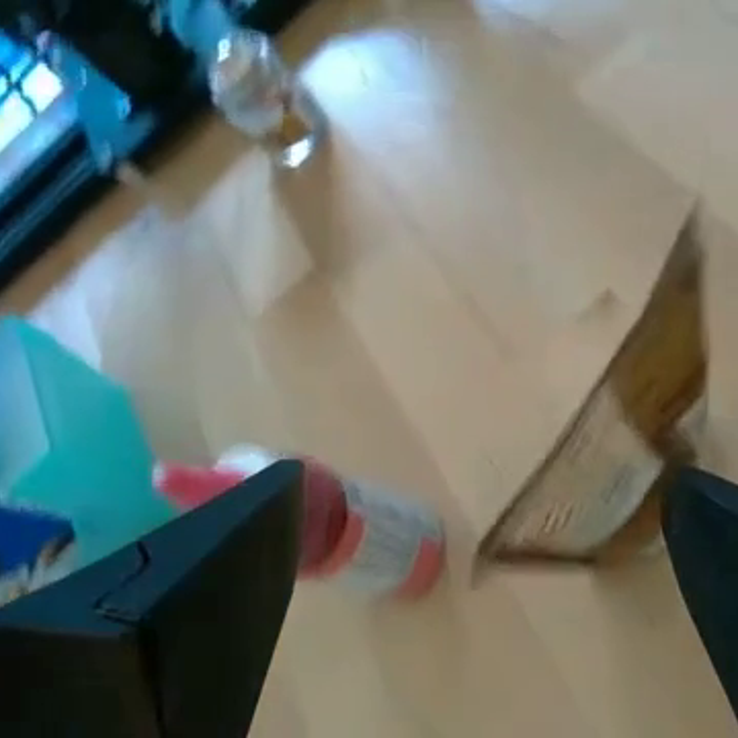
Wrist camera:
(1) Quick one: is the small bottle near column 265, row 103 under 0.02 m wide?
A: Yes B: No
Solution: B: No
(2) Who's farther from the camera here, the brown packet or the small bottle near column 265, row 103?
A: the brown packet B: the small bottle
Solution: B: the small bottle
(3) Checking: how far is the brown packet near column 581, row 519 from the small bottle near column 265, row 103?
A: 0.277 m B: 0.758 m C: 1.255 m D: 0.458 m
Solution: A: 0.277 m
